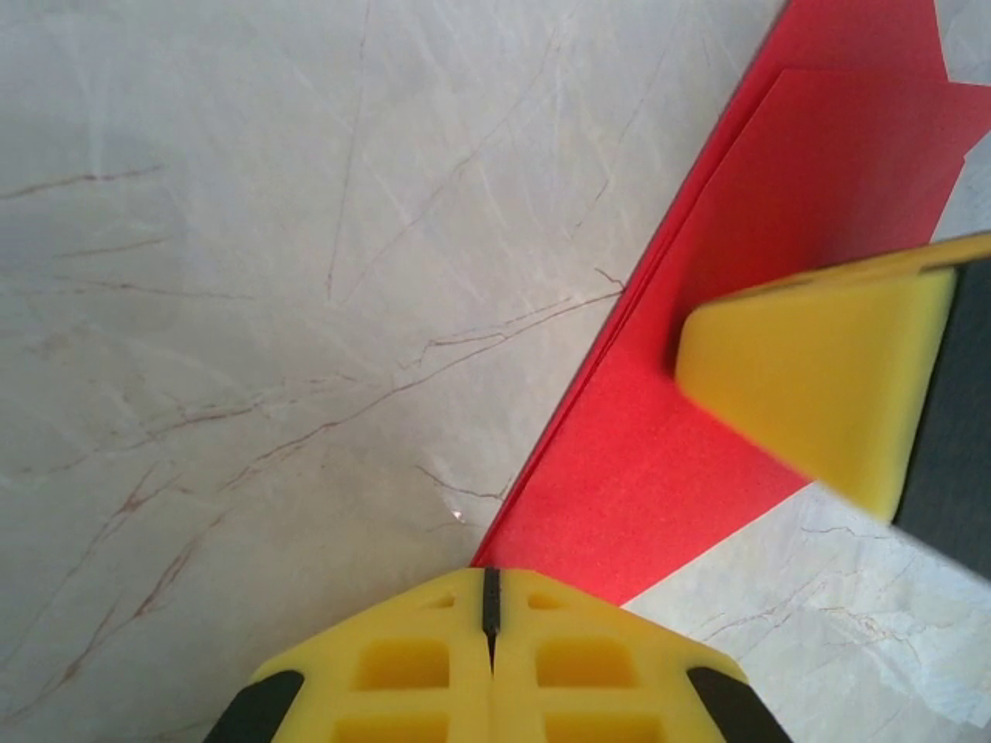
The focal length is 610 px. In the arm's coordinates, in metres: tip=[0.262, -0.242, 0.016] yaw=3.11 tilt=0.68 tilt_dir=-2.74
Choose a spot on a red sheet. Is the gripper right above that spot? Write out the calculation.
Red sheet: pixel (824, 166)
Going straight down, the gripper lands at: (481, 595)
Error right in the image: about 0.091 m
Error up in the image: about 0.072 m
Image right, in the arm's axes = (cos(yaw), sin(yaw)) = (cos(3.11), sin(3.11)) = (-1.000, 0.032)
Image up, in the arm's axes = (-sin(yaw), cos(yaw)) = (-0.032, -1.000)
Move = error right * image right + error up * image up = 0.091 * (-1.000, 0.032) + 0.072 * (-0.032, -1.000) = (-0.093, -0.069) m
New position = tip + move = (0.262, -0.242) + (-0.093, -0.069) = (0.169, -0.311) m
Length of the move = sqrt((-0.093)^2 + (-0.069)^2) = 0.116 m
Lined up (within 0.02 m)? 0.116 >= 0.02, so no
